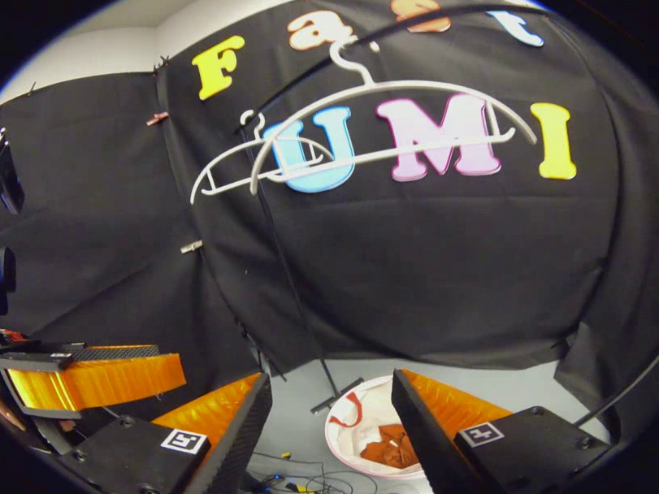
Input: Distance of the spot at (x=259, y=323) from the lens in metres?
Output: 1.212
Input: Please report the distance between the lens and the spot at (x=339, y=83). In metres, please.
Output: 0.685
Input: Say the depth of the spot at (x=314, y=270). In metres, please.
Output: 1.030
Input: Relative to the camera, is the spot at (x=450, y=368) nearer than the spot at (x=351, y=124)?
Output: No
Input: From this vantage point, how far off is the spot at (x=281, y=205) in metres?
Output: 0.936
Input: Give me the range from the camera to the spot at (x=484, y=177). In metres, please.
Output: 0.665
